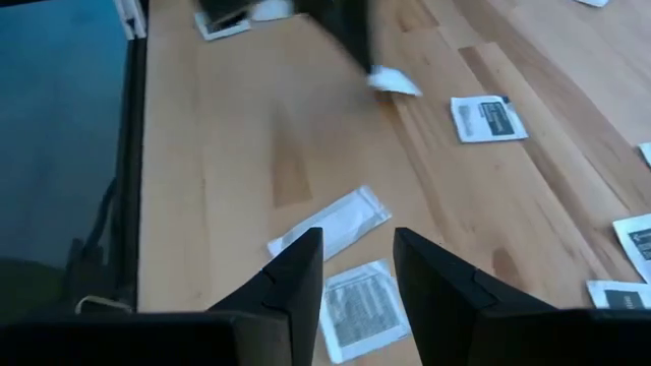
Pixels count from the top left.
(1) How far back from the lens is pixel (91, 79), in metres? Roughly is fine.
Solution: 0.32 m.
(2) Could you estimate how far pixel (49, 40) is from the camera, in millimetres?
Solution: 354 mm.
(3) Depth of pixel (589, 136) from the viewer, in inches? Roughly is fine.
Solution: 11 in.
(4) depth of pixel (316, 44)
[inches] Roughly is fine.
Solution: 14 in.
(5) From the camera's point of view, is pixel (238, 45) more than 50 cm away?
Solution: No.
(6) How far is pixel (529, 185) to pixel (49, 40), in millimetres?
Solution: 498 mm.
